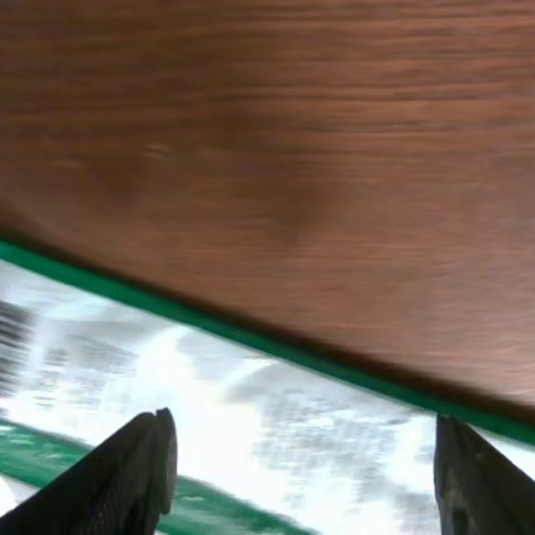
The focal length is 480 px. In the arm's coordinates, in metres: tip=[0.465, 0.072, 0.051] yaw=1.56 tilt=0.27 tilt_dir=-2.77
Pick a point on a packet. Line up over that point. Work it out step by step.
Packet: at (3, 354)
Spot straight below the gripper: (313, 343)
Offset right in the picture ≈ -0.099 m
Offset up in the picture ≈ -0.005 m
Picture right, in the arm's axes = (cos(yaw), sin(yaw)) = (cos(1.56), sin(1.56)) = (0.011, 1.000)
Picture up, in the arm's axes = (-sin(yaw), cos(yaw)) = (-1.000, 0.011)
Move = offset right * picture right + offset up * picture up = -0.099 * (0.011, 1.000) + (-0.005) * (-1.000, 0.011) = (0.004, -0.099) m
Goal = tip + move = (0.465, 0.072) + (0.004, -0.099) = (0.469, -0.027) m
Distance to move = sqrt(0.004^2 + (-0.099)^2) = 0.099 m
Lined up before the move (within 0.02 m)? 0.099 >= 0.02, so no
